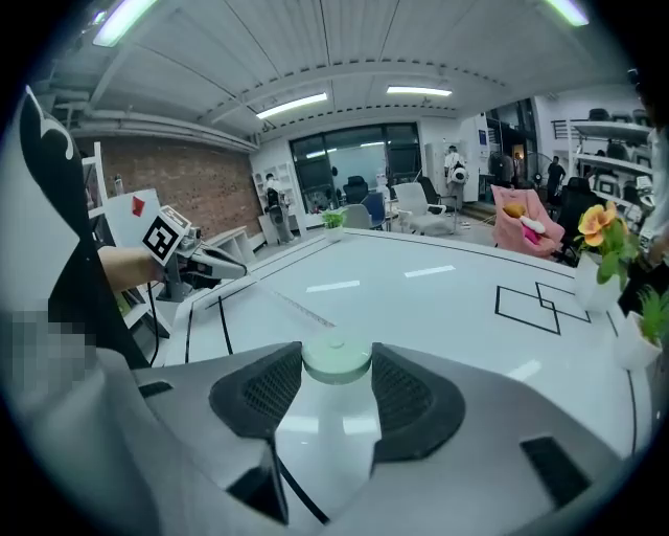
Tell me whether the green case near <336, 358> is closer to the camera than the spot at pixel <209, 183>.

yes

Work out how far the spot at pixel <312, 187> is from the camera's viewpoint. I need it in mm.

4219 millimeters

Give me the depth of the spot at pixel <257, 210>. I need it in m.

3.902 meters

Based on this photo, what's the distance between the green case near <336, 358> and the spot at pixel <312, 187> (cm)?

478.6 centimeters

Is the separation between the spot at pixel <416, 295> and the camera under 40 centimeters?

yes

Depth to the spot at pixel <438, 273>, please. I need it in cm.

24.8 centimeters

